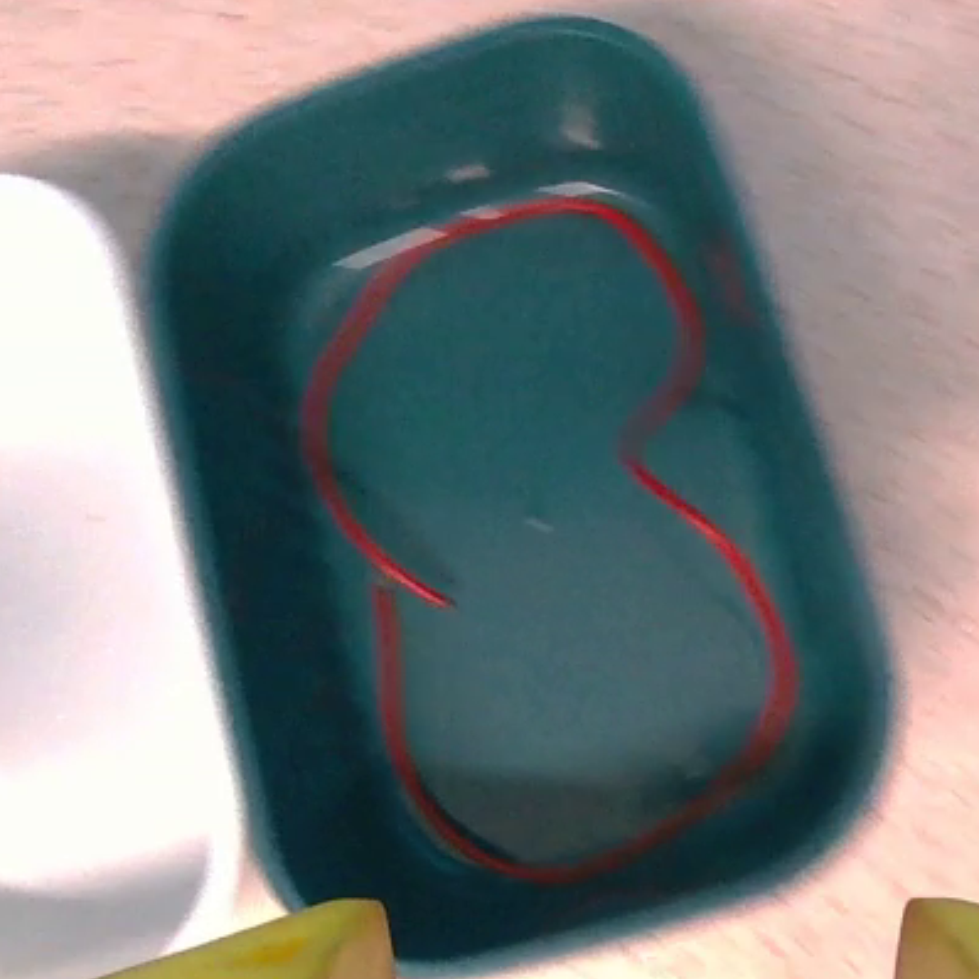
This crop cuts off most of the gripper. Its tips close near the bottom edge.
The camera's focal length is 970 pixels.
Follow the gripper's pointing line: does it get within 5 cm of the teal tray at (852, 694)? Reply YES or NO.

NO.

How far ahead of the fingertips, along the approach axis, is the teal tray at (852, 694)?

13.9 cm.

